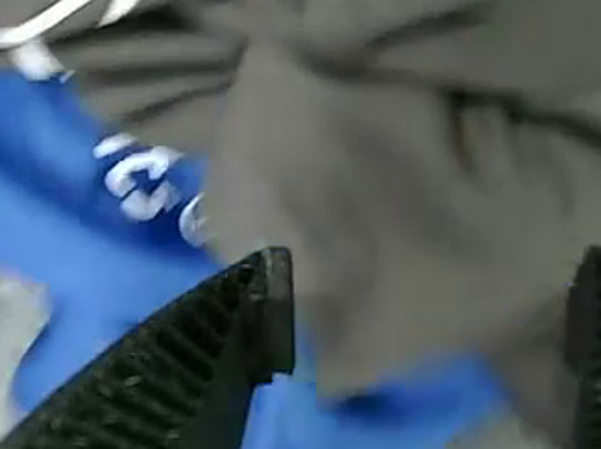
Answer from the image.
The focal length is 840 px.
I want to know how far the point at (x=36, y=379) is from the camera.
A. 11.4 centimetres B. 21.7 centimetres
B
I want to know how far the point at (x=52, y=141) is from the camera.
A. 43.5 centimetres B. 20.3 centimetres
B
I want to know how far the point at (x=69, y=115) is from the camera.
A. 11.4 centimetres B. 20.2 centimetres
B
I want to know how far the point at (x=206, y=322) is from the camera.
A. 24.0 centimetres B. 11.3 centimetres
B
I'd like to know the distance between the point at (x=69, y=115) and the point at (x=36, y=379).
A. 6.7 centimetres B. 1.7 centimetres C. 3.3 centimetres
A
